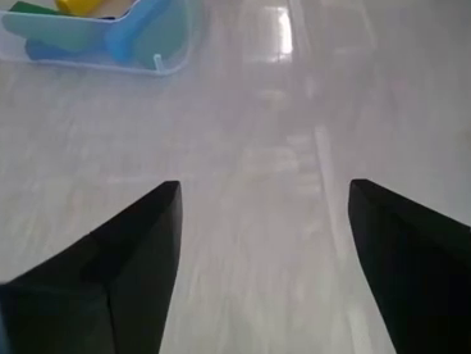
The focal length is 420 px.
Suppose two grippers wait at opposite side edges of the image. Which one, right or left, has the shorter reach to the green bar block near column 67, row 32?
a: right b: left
b
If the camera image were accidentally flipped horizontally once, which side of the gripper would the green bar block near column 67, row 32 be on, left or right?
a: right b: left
a
